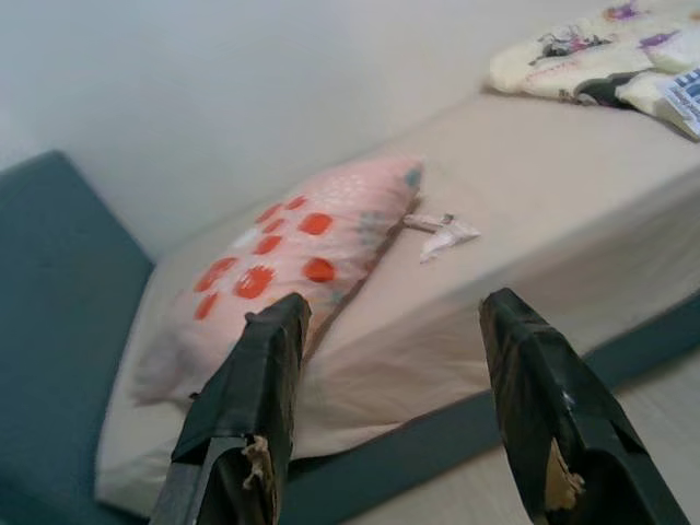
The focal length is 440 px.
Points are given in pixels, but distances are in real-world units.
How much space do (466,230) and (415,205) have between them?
0.671 ft

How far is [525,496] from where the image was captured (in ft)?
0.259

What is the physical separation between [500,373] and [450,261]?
2.373 ft

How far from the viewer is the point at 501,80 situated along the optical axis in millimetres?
1359

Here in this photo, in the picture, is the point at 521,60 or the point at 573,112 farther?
the point at 521,60

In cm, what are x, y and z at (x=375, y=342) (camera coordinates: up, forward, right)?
(-14.3, 75.0, 4.0)

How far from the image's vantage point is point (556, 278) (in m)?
0.750

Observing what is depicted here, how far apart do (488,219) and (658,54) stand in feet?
1.666

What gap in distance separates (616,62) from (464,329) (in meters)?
0.795

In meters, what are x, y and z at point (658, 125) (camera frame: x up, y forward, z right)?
(0.257, 0.857, 0.595)

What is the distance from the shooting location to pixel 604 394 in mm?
70

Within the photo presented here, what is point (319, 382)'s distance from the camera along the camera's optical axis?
0.764 m

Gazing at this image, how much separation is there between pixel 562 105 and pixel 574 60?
0.662ft

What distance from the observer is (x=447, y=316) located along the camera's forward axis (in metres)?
0.749

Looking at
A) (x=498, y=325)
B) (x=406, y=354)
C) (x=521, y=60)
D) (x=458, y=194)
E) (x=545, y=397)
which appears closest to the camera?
(x=545, y=397)

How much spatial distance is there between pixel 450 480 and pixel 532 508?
0.974 meters

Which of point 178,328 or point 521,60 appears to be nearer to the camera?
point 178,328

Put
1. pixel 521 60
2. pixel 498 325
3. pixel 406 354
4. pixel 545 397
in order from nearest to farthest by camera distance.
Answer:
pixel 545 397
pixel 498 325
pixel 406 354
pixel 521 60

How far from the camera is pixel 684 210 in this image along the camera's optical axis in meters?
0.737

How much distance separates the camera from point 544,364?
0.074 meters

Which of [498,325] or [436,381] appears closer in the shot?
[498,325]

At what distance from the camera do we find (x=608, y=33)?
1290mm

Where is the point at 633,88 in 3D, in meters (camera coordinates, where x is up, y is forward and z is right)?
(0.356, 0.927, 0.591)
